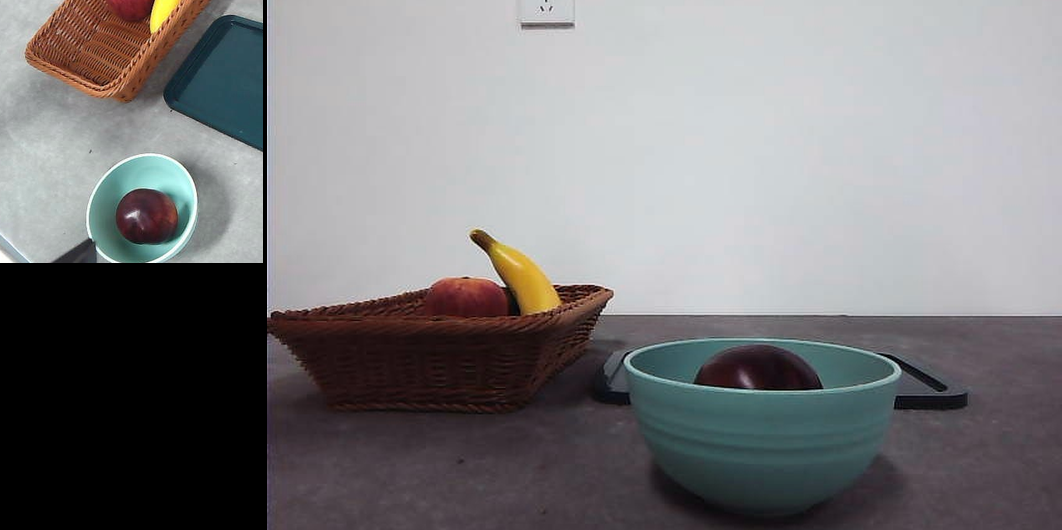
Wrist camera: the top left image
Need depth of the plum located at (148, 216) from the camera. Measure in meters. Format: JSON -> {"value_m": 0.345}
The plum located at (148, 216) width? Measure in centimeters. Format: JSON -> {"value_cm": 6.5}
